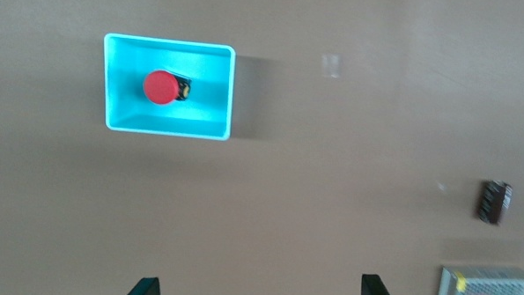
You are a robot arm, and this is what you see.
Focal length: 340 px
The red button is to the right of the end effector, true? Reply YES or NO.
NO
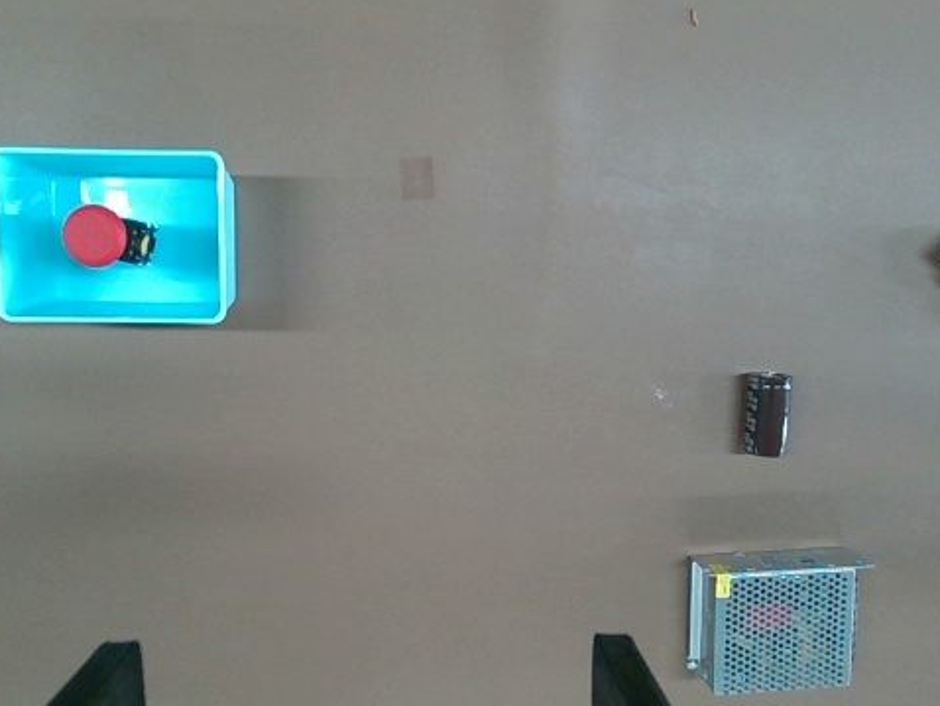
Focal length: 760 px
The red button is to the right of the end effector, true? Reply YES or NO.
NO
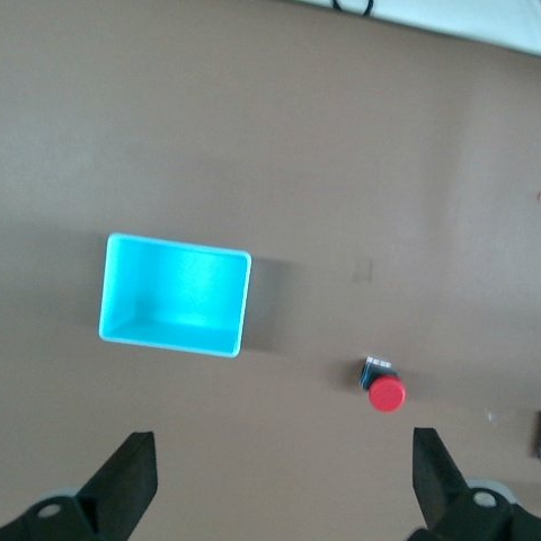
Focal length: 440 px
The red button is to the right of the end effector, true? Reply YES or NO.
YES
